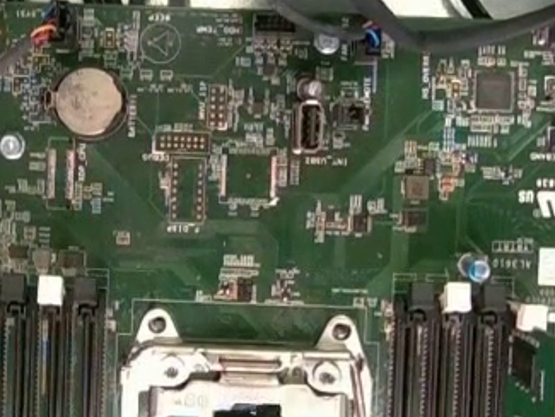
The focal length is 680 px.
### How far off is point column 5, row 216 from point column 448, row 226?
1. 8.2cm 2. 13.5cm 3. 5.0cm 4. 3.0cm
2

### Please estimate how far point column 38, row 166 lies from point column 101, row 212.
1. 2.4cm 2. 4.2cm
1

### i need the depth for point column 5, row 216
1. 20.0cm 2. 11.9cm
1

